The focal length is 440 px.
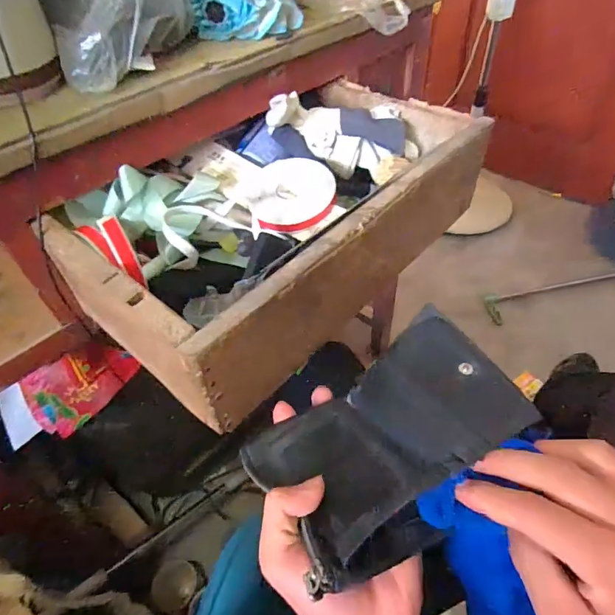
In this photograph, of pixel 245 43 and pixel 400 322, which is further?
pixel 400 322

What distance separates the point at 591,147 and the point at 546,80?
269mm

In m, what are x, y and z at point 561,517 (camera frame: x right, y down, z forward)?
(0.124, 0.102, 0.213)

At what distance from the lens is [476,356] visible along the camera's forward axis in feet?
0.96

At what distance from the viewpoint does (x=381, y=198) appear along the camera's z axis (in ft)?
1.26

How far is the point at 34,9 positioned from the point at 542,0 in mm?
1507

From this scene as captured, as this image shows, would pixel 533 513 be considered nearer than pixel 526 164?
Yes

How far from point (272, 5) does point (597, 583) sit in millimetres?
525

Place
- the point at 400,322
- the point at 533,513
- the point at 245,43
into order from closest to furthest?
the point at 533,513, the point at 245,43, the point at 400,322

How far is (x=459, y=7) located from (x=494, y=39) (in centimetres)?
42.5

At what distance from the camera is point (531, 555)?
8.75 inches

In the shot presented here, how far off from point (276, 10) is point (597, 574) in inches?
20.43

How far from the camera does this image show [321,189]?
0.44m

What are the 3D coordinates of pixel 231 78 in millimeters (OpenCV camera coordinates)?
(-77, -232, 442)

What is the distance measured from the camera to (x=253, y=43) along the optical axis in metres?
0.45

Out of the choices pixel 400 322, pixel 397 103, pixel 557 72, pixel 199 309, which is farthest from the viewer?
pixel 557 72

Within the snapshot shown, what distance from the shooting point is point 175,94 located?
0.40m

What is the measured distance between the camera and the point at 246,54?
0.44 m

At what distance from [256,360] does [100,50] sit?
28.7cm

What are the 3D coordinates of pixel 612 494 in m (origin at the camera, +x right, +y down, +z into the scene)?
(0.148, 0.091, 0.212)

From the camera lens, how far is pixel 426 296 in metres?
1.22

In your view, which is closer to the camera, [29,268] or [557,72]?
[29,268]

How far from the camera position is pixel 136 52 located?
1.236 ft
